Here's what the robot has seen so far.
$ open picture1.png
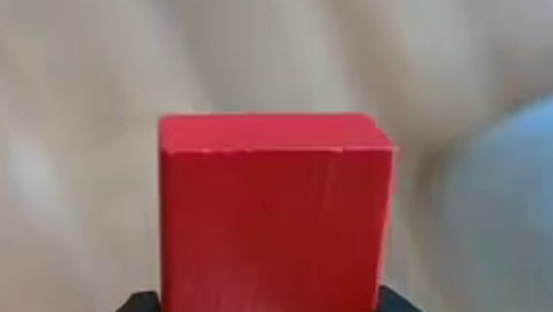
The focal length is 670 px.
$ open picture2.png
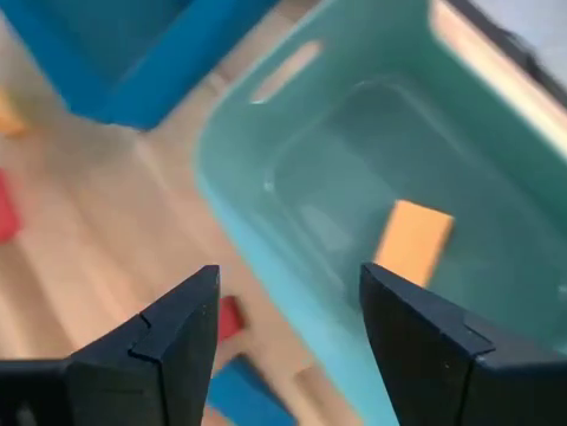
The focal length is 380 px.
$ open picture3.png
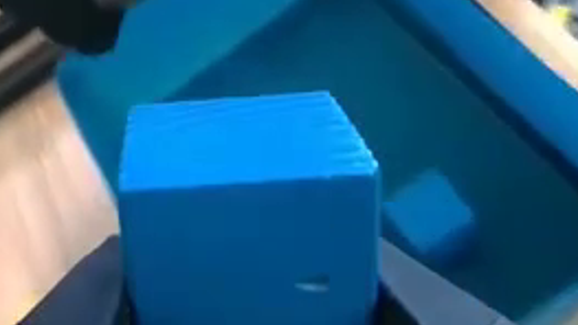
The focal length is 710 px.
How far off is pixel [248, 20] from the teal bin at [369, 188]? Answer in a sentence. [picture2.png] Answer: As the crow flies, the teal bin at [369, 188] to pixel [248, 20] is 14.6 centimetres.
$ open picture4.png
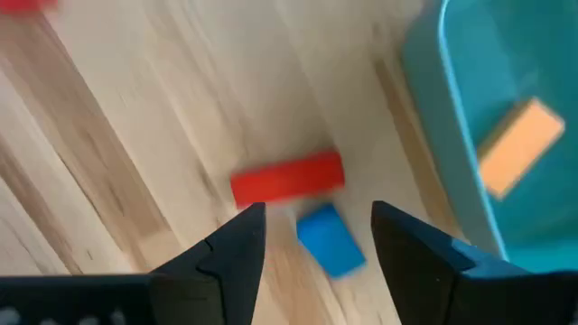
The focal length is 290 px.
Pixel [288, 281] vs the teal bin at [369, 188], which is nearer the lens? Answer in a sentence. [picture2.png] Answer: Measured from the camera, the closer of pixel [288, 281] and the teal bin at [369, 188] is pixel [288, 281].
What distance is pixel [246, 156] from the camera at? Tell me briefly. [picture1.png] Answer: The depth at pixel [246, 156] is 8.2 centimetres.
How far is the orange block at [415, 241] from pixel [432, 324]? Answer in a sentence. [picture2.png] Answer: Between the orange block at [415, 241] and pixel [432, 324], the distance is 16.3 centimetres.
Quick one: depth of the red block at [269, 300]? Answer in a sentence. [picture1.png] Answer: Looking through the camera, the red block at [269, 300] is about 8.9 centimetres away.
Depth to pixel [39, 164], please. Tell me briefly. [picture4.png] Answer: The range from the camera to pixel [39, 164] is 20.1 centimetres.
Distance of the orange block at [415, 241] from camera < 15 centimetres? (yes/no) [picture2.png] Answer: no
